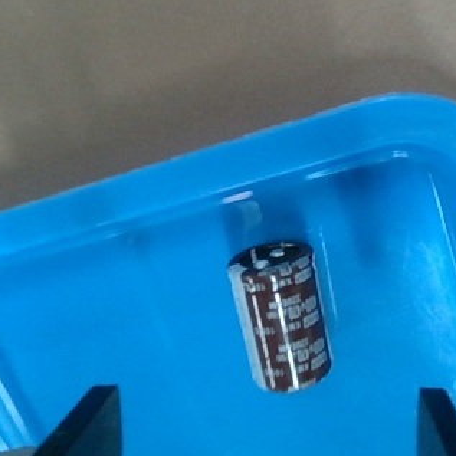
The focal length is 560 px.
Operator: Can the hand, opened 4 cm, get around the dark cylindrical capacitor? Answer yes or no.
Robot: yes
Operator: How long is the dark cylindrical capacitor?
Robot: 5.2 cm
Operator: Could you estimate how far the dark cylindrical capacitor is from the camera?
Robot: 18.2 cm
